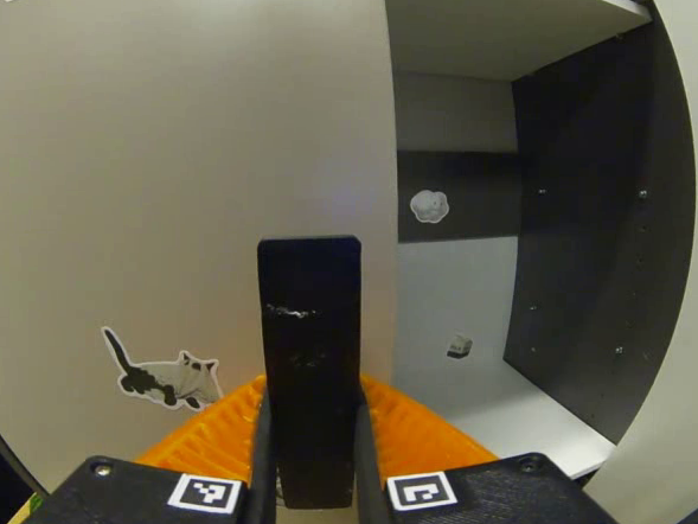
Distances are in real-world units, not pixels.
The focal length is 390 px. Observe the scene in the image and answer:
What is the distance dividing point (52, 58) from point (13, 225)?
91 mm

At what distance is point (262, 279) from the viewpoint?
0.353 ft

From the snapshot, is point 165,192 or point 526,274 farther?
point 526,274

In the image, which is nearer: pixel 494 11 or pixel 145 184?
pixel 145 184

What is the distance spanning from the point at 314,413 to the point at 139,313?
87 millimetres

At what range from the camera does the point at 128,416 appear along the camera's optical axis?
6.13 inches

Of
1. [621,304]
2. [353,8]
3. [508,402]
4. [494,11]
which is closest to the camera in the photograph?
[353,8]

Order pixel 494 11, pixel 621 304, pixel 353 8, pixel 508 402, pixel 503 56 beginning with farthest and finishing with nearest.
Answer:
pixel 508 402
pixel 503 56
pixel 621 304
pixel 494 11
pixel 353 8

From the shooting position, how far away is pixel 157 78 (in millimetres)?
120

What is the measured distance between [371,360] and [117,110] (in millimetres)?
161

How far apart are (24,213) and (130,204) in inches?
2.37

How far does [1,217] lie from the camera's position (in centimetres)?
12.2

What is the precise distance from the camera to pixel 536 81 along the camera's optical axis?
1.180 feet

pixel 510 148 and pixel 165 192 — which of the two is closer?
pixel 165 192

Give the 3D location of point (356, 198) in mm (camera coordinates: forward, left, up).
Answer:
(143, -3, 27)

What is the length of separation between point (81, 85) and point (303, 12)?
103mm

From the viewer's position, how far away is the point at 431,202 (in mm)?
430

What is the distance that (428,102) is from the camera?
401 millimetres

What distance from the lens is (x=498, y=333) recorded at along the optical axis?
485 mm

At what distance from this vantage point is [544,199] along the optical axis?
0.39m

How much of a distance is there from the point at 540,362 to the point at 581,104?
0.32m

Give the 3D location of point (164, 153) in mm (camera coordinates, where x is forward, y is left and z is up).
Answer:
(129, 72, 46)

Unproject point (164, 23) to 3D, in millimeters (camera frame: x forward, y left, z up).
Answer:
(114, 76, 111)
